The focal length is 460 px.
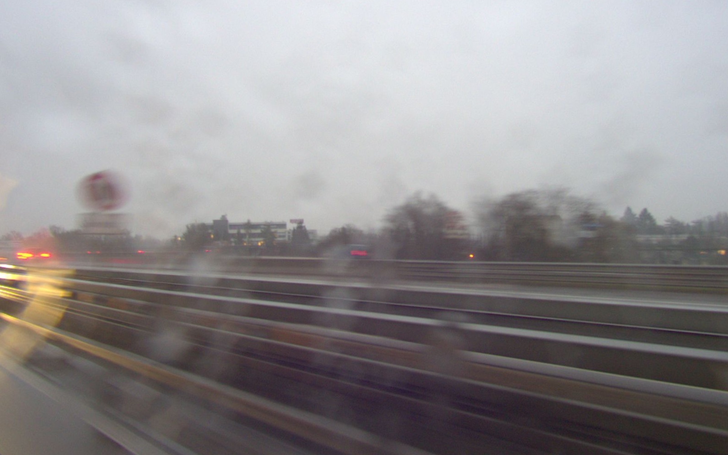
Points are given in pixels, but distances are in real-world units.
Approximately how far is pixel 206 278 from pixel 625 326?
5917mm

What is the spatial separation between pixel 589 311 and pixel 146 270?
802 cm

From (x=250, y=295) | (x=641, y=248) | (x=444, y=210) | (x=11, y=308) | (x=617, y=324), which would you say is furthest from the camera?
(x=641, y=248)

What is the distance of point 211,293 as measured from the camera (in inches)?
287

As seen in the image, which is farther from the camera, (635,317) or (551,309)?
(551,309)

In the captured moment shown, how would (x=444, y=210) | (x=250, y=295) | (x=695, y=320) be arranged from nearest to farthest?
(x=695, y=320) → (x=250, y=295) → (x=444, y=210)

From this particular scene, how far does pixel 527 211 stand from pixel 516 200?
6.80 ft

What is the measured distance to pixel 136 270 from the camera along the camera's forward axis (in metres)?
8.93

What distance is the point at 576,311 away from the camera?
359cm

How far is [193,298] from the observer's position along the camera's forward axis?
27.8ft

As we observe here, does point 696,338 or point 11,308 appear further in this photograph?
point 11,308

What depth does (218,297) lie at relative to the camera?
7.27m

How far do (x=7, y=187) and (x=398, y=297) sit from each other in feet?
24.5

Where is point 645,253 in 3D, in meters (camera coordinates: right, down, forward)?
(32.71, 2.89, 52.95)

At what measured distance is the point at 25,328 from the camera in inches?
344

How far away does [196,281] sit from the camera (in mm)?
7449

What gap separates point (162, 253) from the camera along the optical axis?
9.05 metres

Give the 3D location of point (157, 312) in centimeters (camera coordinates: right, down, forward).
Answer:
(-439, 176, 973)

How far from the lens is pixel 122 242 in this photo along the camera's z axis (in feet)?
29.1

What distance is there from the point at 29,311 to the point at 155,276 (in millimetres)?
3556

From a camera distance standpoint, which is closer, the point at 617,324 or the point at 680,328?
the point at 680,328

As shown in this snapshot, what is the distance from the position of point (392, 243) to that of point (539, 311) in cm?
4026

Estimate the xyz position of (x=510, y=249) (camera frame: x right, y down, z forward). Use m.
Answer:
(11.18, 1.65, 34.96)
